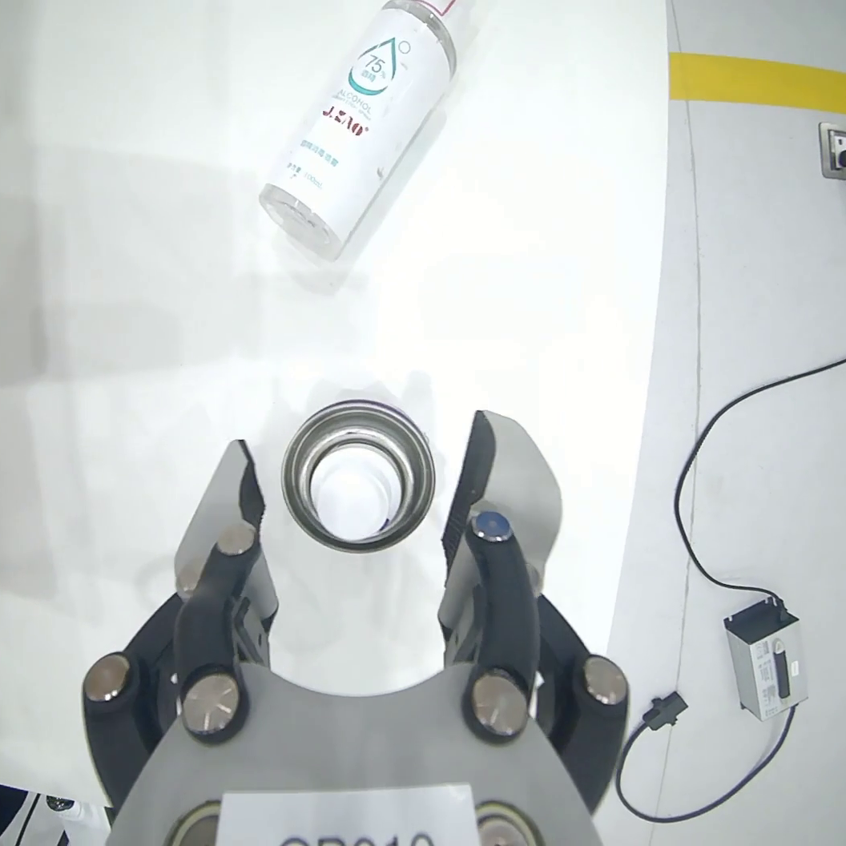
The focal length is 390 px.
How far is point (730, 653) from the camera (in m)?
0.805
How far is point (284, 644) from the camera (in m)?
0.210
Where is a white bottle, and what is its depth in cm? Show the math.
Pixel: (344, 151)
Opposite edges: (329, 85), (411, 139)
Span in pixels = √((411 − 329)² + (139 − 85)²) = 98 px
Actual span ≈ 3.7 cm
Depth = focal length × actual span / span in pixels = 390 × 3.7 / 98 = 14.7 cm
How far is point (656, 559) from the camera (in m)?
0.782
